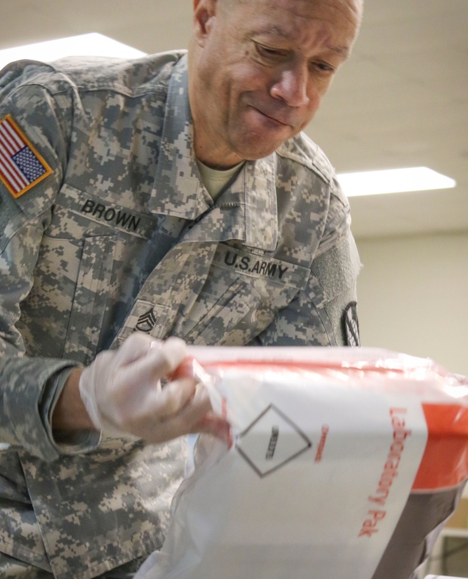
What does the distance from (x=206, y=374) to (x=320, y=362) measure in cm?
10

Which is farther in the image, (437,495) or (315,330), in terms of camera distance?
(315,330)

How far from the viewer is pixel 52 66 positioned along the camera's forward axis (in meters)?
1.23

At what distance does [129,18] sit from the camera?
4.87 m

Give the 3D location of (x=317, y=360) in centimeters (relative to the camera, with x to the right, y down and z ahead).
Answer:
(7, 6, 77)

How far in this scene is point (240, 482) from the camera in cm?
70

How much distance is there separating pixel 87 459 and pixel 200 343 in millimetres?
228

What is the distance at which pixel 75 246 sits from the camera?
1.20m

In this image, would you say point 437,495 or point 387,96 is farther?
point 387,96

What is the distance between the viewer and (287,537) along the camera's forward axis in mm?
720

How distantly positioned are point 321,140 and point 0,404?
6.20m

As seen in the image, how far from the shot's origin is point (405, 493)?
2.41 ft

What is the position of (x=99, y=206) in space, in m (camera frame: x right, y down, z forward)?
(-0.17, -0.10, 1.22)

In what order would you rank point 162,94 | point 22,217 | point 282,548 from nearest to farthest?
point 282,548 < point 22,217 < point 162,94

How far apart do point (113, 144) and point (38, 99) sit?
0.40 ft

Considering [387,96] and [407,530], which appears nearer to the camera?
[407,530]

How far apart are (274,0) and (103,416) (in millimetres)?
571

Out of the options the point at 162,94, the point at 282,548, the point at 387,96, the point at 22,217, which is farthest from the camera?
the point at 387,96

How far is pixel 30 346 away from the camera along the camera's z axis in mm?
1237

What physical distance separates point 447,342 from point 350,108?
465 centimetres

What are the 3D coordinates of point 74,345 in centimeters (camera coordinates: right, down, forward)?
(-20, 7, 123)

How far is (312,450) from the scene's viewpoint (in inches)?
27.5

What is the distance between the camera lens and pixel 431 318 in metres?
10.3
